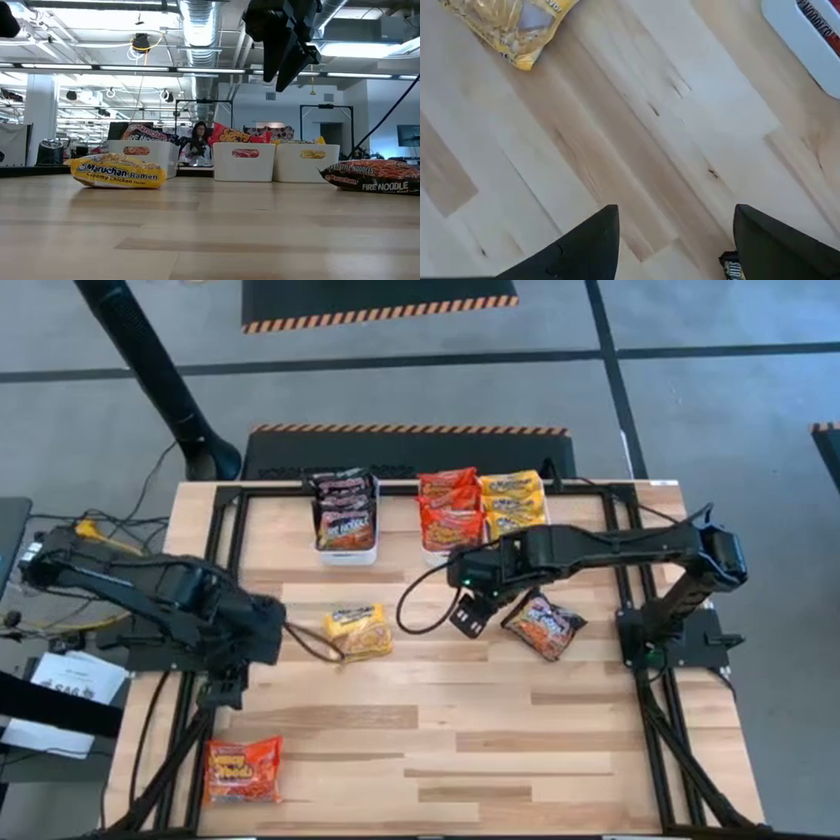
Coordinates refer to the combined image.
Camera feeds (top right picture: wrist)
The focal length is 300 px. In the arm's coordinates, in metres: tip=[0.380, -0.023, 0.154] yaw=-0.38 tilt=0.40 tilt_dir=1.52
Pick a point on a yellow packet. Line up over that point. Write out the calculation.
Yellow packet: pixel (510, 23)
Where the gripper would land: (685, 189)
Offset right in the image ≈ -0.145 m
Offset up in the image ≈ 0.139 m
Image right, in the arm's axes = (cos(yaw), sin(yaw)) = (cos(-0.38), sin(-0.38)) = (0.929, -0.371)
Image up, in the arm's axes = (-sin(yaw), cos(yaw)) = (0.371, 0.929)
Move = offset right * image right + offset up * image up = -0.145 * (0.929, -0.371) + 0.139 * (0.371, 0.929) = (-0.083, 0.183) m
New position = tip + move = (0.380, -0.023) + (-0.083, 0.183) = (0.297, 0.160) m
Length of the move = sqrt((-0.083)^2 + 0.183^2) = 0.201 m
Lined up to begin with (within 0.02 m)? 0.201 >= 0.02, so no
